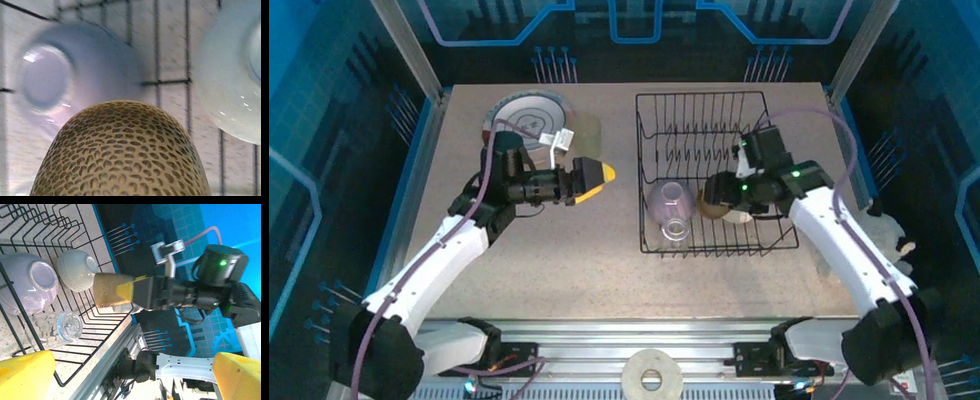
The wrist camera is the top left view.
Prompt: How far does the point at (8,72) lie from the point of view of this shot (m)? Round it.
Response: 0.32m

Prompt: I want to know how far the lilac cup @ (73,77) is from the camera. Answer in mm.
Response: 194mm

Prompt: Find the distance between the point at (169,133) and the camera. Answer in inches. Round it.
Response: 4in

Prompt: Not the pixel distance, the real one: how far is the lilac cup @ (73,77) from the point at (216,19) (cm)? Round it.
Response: 11cm

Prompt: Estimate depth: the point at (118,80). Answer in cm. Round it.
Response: 21cm

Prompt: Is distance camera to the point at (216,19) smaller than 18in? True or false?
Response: True

